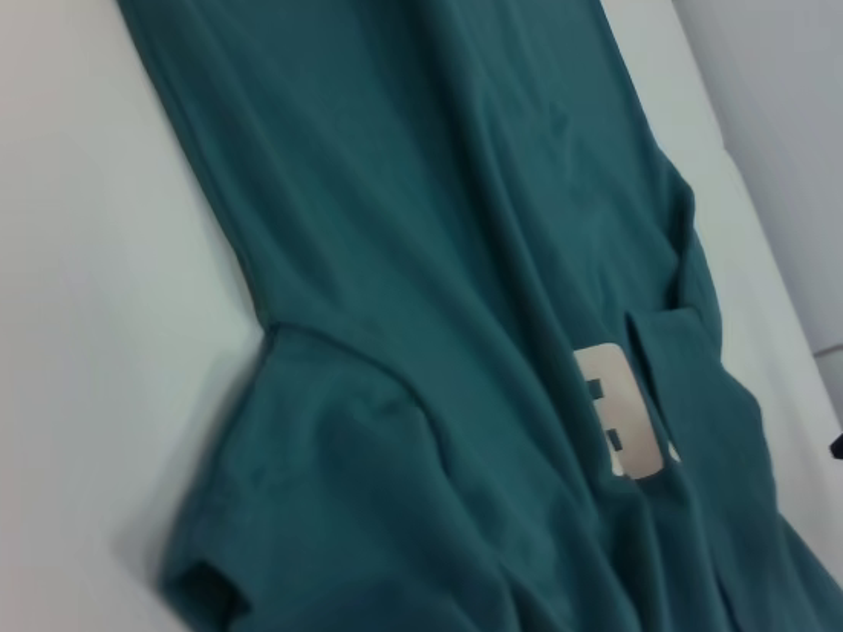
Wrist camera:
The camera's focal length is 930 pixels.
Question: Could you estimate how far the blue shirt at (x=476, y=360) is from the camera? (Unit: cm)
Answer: 31.8 cm.

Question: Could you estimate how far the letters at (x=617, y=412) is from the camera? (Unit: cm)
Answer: 36.1 cm.

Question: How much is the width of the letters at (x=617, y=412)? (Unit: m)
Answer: Best guess: 0.020 m.

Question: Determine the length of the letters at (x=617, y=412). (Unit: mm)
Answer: I'd say 54 mm.

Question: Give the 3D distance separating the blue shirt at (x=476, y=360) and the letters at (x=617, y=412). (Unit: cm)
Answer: Best guess: 7.6 cm.

